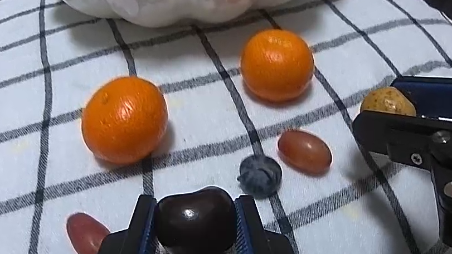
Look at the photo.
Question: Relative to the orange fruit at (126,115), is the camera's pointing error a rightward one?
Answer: yes

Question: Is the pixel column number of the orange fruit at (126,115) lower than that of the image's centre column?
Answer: yes

